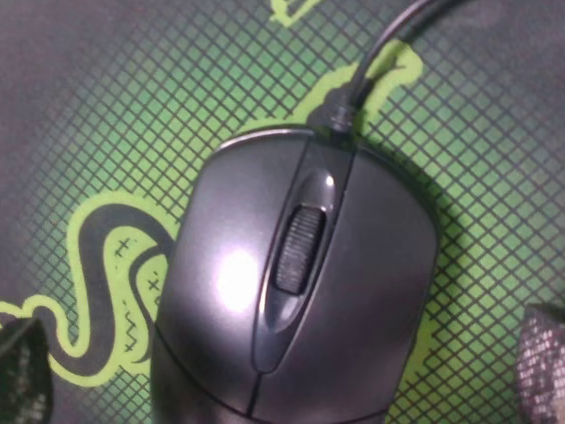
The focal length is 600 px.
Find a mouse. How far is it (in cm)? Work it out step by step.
Pixel: (296, 285)
Opposite edges: (169, 261), (420, 316)
Size in the image = sqrt((420 - 169)^2 + (316 - 261)^2) = 257 px
Physical size: about 5.8 cm
Depth = focal length * physical size / size in the image = 600 * 5.8 / 257 = 13.5 cm
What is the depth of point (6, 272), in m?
0.187
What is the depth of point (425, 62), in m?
0.138
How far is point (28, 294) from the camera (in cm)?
18.7
